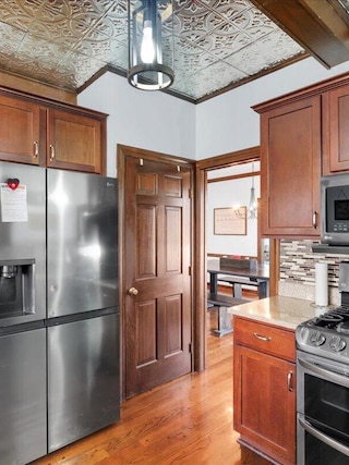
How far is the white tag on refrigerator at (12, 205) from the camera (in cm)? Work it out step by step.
Edge pixels: (6, 183), (6, 222)
Actual size ≈ 23.1 cm
Size in pixels = 222 - 183 = 39 px
Focal length ≈ 330 px
Distance from the camera = focal length * actual size / size in pixels = 330 * 23.1 / 39 = 195.5 cm
